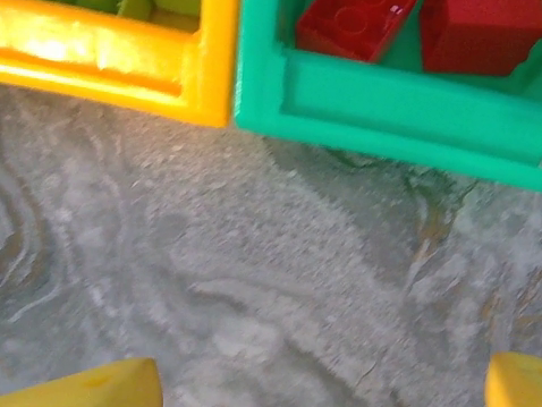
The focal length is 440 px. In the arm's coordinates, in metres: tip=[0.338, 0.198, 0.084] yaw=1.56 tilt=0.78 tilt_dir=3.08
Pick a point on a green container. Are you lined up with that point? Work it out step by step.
Green container: at (535, 129)
Where the gripper would land if lowered vertically: (315, 374)
Offset right in the image: about 0.071 m
Offset up in the image: about 0.073 m
Image right, in the arm's axes = (cos(yaw), sin(yaw)) = (cos(1.56), sin(1.56)) = (0.011, 1.000)
Image up, in the arm's axes = (-sin(yaw), cos(yaw)) = (-1.000, 0.011)
Move = offset right * image right + offset up * image up = 0.071 * (0.011, 1.000) + 0.073 * (-1.000, 0.011) = (-0.072, 0.072) m
Goal = tip + move = (0.338, 0.198) + (-0.072, 0.072) = (0.266, 0.270) m
Length of the move = sqrt((-0.072)^2 + 0.072^2) = 0.102 m
Lined up (within 0.02 m)? 0.102 >= 0.02, so no
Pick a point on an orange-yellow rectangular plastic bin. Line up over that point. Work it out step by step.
Orange-yellow rectangular plastic bin: at (164, 62)
Where the gripper would land if lowered vertically: (315, 374)
Offset right in the image: about -0.048 m
Offset up in the image: about 0.094 m
Image right, in the arm's axes = (cos(yaw), sin(yaw)) = (cos(1.56), sin(1.56)) = (0.011, 1.000)
Image up, in the arm's axes = (-sin(yaw), cos(yaw)) = (-1.000, 0.011)
Move = offset right * image right + offset up * image up = -0.048 * (0.011, 1.000) + 0.094 * (-1.000, 0.011) = (-0.095, -0.047) m
Goal = tip + move = (0.338, 0.198) + (-0.095, -0.047) = (0.243, 0.151) m
Length of the move = sqrt((-0.095)^2 + (-0.047)^2) = 0.106 m
Lined up before moving (within 0.02 m)? 0.106 >= 0.02, so no
